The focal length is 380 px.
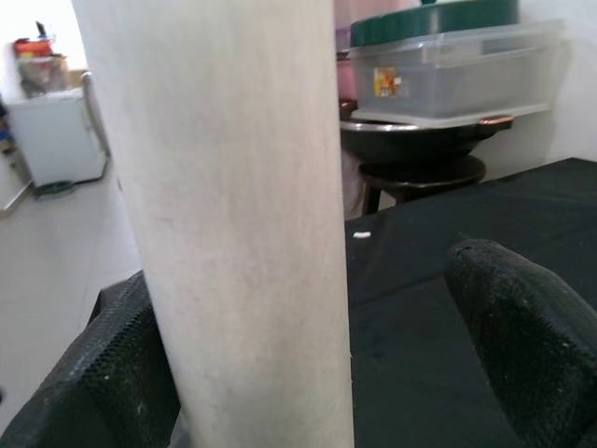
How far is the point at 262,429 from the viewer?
0.06 m

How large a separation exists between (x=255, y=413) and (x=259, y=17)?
0.06 metres

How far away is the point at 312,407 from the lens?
0.215ft

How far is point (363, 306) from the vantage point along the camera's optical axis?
1.258 feet

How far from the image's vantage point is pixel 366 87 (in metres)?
0.82

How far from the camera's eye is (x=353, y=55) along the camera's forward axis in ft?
2.66

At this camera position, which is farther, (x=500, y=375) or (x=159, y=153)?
(x=500, y=375)

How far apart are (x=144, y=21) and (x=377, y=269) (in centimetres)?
42.9

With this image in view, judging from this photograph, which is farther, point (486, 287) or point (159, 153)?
point (486, 287)

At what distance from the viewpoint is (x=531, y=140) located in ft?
2.55

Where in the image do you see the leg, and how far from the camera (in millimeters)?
[234, 215], 51 millimeters

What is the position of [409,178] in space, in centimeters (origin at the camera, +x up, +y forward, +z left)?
(8.4, 79.7, -23.5)

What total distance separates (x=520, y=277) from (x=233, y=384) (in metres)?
0.06

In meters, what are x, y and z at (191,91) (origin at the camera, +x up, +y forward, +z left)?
(0.016, 0.047, 0.013)

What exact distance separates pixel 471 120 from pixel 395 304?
1.472ft

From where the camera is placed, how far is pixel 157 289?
0.06 metres

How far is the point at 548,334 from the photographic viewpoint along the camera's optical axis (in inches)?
2.43
